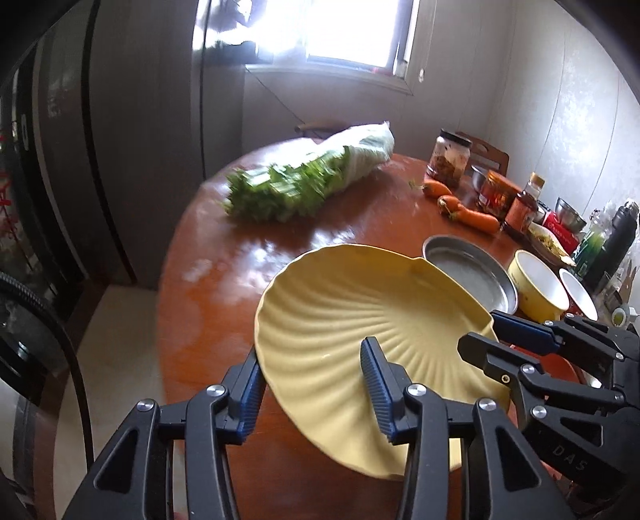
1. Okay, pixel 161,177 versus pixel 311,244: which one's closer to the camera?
Pixel 311,244
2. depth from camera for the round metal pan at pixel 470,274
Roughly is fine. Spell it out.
Eleven inches
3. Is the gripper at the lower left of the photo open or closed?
The gripper is open.
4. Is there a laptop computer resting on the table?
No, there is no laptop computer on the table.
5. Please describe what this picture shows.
The picture shows black gripper jaws in front of a ribbed yellow plate on a glossy reddish-brown table, which also holds leafy greens, carrots, jars, bottles and bowls, with a bright window behind.
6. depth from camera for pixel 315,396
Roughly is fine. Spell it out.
Four inches
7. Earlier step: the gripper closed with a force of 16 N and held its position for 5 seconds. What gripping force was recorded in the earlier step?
16 N
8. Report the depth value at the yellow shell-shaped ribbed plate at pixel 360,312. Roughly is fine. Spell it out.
Six inches
